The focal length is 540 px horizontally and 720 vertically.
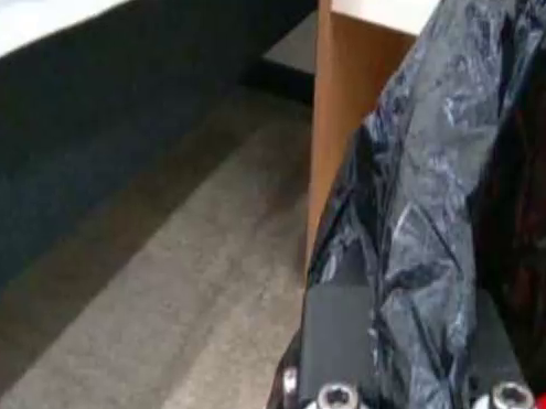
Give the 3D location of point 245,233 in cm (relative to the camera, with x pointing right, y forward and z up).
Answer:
(-3.7, 78.7, -3.2)

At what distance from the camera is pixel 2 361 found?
0.625m

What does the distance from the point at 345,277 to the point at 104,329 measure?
1.886 feet

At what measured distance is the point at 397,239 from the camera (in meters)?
0.102

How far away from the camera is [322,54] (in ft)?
1.861

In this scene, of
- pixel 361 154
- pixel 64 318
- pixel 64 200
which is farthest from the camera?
pixel 64 318

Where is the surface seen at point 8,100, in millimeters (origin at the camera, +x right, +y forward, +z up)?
(-164, 366, 47)

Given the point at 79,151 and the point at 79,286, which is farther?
the point at 79,286

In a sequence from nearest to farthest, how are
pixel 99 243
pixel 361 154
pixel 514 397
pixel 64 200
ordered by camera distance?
1. pixel 514 397
2. pixel 361 154
3. pixel 64 200
4. pixel 99 243

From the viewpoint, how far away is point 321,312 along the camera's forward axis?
4.56 inches

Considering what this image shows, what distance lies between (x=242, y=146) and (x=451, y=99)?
84.4cm

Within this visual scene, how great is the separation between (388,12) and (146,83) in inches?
8.72

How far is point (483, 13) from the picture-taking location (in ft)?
0.392

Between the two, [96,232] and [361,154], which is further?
[96,232]

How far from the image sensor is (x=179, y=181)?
2.861 ft

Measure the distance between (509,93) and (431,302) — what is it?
46 millimetres

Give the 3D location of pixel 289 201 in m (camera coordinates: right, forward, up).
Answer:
(0.028, 0.840, 0.003)

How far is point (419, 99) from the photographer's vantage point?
0.381 feet

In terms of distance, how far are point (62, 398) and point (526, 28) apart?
57.8 cm

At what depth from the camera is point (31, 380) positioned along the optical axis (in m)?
0.608

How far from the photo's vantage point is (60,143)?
41.3cm

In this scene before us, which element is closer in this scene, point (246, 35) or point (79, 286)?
point (246, 35)
